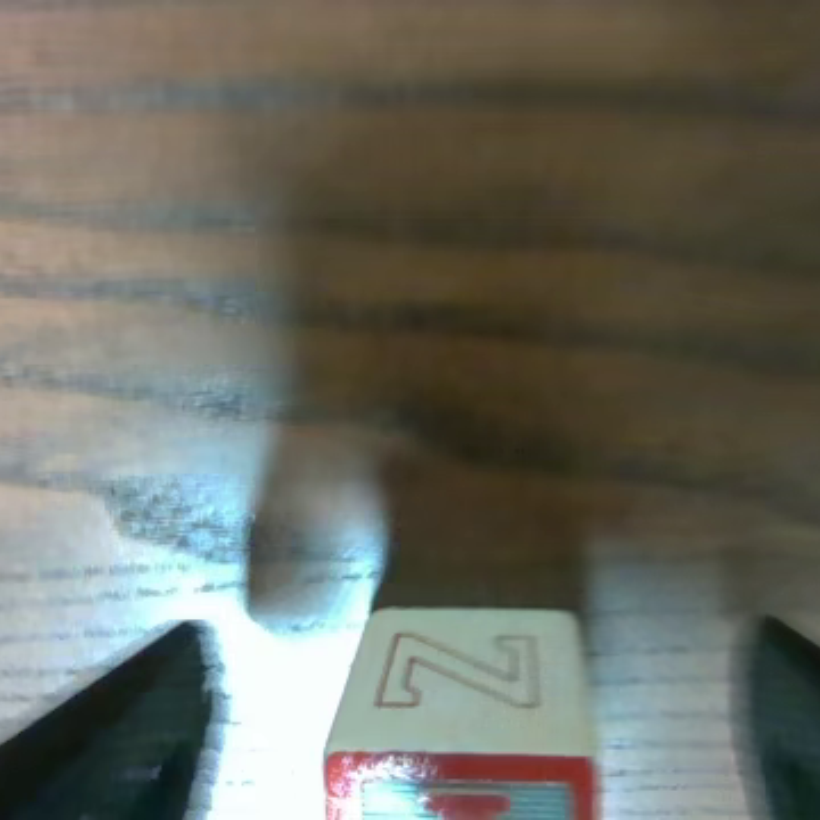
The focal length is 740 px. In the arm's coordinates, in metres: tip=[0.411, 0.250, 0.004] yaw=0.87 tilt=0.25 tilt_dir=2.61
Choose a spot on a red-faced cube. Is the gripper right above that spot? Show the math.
Red-faced cube: at (461, 743)
Spot straight below the gripper: (465, 678)
Offset right in the image: about 0.001 m
Offset up in the image: about 0.002 m
Image right, in the arm's axes = (cos(yaw), sin(yaw)) = (cos(0.87), sin(0.87)) = (0.645, 0.764)
Image up, in the arm's axes = (-sin(yaw), cos(yaw)) = (-0.764, 0.645)
Move = offset right * image right + offset up * image up = 0.001 * (0.645, 0.764) + 0.002 * (-0.764, 0.645) = (-0.001, 0.002) m
New position = tip + move = (0.411, 0.250) + (-0.001, 0.002) = (0.410, 0.252) m
Length of the move = sqrt((-0.001)^2 + 0.002^2) = 0.002 m
Lined up (within 0.02 m)? 0.002 < 0.02, so yes
